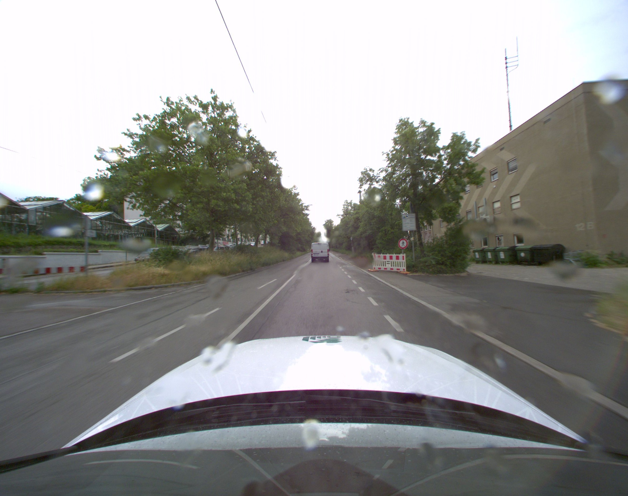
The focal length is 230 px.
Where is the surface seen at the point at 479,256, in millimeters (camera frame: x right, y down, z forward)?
(14968, 902, 21895)

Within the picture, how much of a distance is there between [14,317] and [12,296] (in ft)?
13.8

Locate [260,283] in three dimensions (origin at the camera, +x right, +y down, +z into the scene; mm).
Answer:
(-2687, 1677, 10826)

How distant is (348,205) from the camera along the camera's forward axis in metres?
40.6

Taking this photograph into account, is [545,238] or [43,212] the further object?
[43,212]

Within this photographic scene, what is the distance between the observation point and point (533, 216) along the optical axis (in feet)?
58.1

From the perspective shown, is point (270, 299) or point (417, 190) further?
point (417, 190)

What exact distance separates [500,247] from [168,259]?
23.8 m

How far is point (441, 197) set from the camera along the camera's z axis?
529 inches

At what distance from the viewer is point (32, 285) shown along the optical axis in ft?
31.2

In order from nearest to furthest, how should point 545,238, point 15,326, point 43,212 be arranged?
point 15,326 → point 545,238 → point 43,212

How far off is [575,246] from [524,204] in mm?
4849

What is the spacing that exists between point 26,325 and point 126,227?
36546 mm

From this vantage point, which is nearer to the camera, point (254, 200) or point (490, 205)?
point (254, 200)

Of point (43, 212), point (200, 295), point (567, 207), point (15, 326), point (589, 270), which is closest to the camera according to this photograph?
point (15, 326)

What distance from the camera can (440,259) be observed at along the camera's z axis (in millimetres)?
13197

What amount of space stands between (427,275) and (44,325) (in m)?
13.8

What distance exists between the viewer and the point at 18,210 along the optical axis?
72.2 feet

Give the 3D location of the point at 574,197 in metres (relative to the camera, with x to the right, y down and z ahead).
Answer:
(15.96, -3.01, 14.67)

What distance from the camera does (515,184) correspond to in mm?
19122

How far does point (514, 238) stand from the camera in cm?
1965

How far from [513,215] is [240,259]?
73.8 feet

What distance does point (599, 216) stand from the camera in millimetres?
13546
